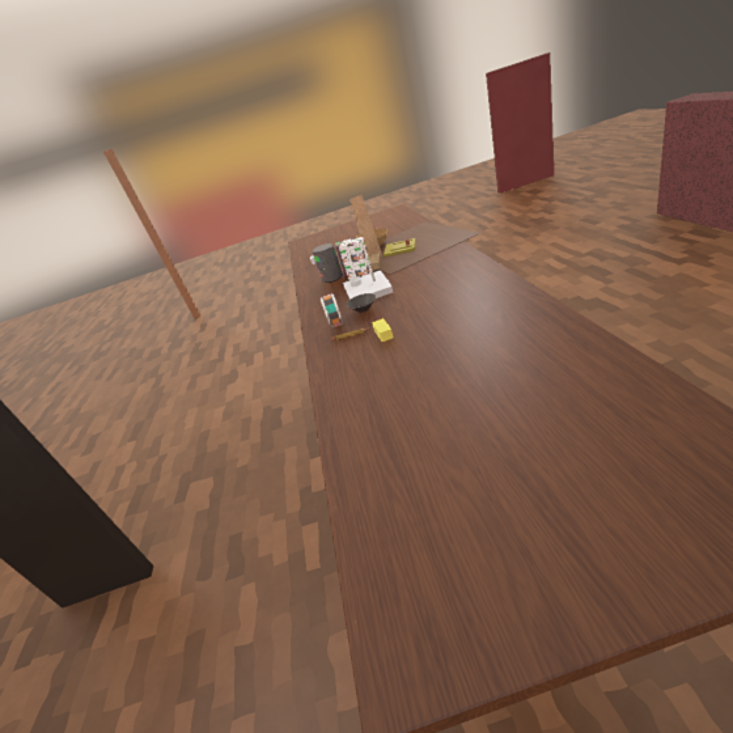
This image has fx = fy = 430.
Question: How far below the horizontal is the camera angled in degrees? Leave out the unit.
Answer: 32

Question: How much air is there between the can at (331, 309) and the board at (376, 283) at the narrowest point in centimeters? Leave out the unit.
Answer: 6.7

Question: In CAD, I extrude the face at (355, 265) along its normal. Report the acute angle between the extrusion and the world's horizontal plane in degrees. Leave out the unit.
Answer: 0

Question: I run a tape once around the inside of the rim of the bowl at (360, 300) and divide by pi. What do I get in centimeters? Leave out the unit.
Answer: 8.1

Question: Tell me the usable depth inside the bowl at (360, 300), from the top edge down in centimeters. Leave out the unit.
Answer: 2.4

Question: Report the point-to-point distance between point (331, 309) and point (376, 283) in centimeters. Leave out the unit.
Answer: 23.7

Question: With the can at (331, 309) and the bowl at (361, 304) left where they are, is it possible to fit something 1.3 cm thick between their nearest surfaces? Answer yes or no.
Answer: yes

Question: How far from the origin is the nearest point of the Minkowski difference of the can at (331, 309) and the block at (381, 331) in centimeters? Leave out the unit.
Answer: 9.6

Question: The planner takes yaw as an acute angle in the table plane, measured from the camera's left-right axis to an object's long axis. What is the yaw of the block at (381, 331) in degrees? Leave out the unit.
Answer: 75

